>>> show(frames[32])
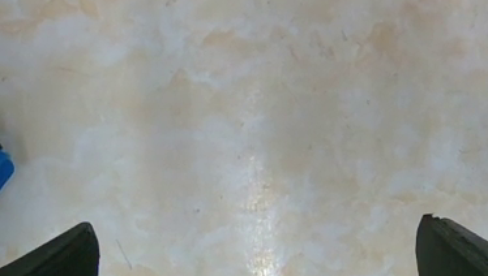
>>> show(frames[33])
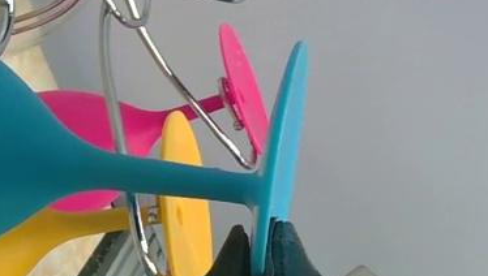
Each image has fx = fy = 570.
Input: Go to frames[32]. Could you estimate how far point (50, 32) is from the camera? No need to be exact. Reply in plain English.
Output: From the lens, point (50, 32) is about 0.30 metres away.
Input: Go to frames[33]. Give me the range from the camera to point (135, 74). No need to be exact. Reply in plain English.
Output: Point (135, 74) lies at roughly 0.77 metres from the camera.
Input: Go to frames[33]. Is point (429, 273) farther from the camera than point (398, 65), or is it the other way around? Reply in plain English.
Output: In terms of distance to the camera, between point (429, 273) and point (398, 65) the larger belongs to point (429, 273).
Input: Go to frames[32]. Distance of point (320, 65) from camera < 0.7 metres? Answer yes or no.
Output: Yes
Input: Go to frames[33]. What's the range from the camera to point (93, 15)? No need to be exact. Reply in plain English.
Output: Point (93, 15) sits 0.74 metres from the camera.
